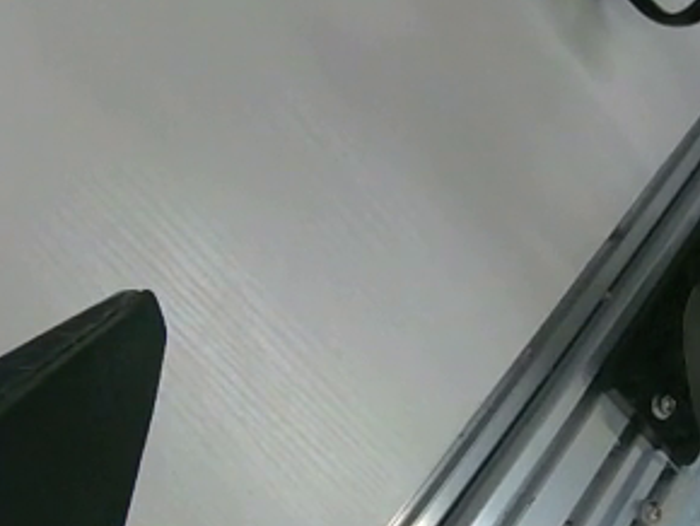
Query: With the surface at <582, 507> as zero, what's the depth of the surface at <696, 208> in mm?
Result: ~75 millimeters
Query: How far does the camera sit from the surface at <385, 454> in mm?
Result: ~421 millimeters
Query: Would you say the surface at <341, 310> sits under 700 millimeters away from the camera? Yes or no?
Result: yes
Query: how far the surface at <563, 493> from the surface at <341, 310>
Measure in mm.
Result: ~144 millimeters
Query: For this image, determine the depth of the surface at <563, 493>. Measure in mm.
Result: ~458 millimeters
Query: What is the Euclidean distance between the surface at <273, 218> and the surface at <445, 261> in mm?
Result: ~89 millimeters
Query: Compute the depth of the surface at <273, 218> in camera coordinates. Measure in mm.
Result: ~419 millimeters
